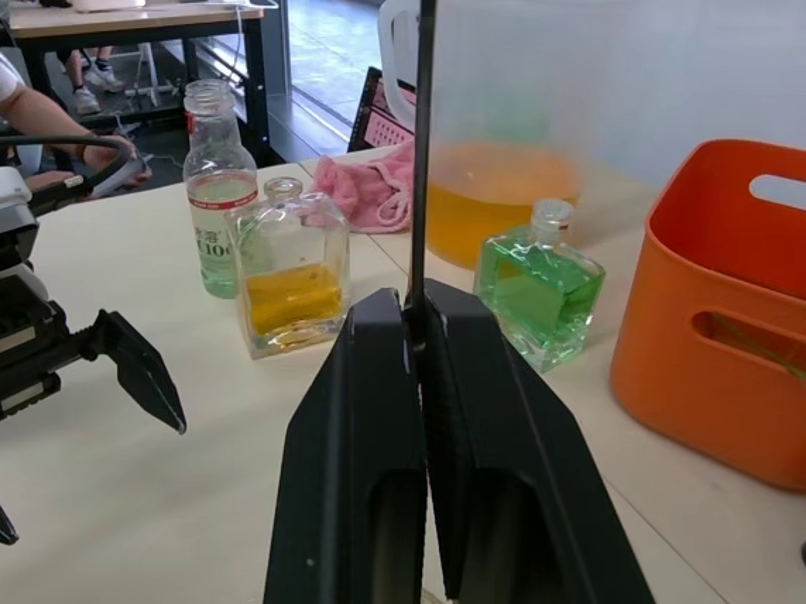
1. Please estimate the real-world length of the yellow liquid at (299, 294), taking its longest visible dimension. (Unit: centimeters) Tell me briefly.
About 7.3 cm.
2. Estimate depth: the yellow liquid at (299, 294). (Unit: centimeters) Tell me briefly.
The depth is 45.1 cm.
